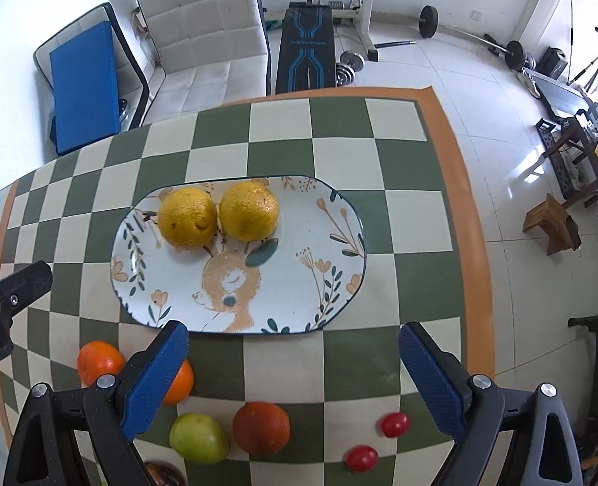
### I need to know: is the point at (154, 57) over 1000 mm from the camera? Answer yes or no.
yes

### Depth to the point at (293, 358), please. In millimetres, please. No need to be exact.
250 mm

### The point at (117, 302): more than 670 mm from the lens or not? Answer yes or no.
no

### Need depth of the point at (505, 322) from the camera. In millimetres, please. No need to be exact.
900 mm

